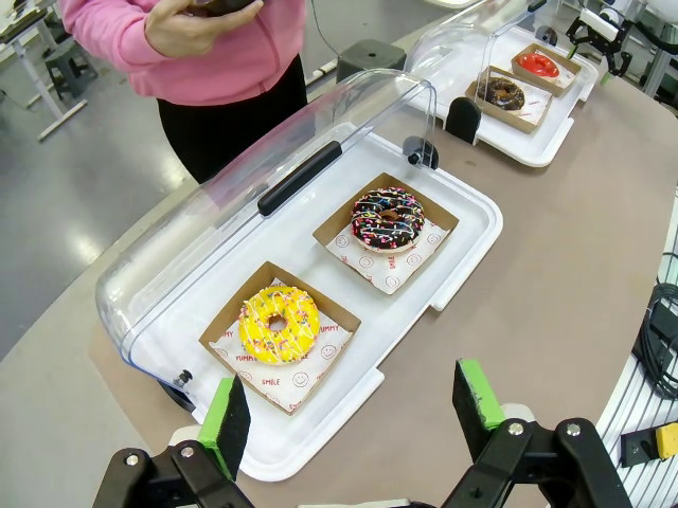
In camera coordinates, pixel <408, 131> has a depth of 19.9 in.
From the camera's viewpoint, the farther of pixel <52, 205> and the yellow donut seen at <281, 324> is pixel <52, 205>.
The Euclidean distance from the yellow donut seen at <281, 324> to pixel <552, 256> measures 14.8 in.
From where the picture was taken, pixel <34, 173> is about 81.5 in away.
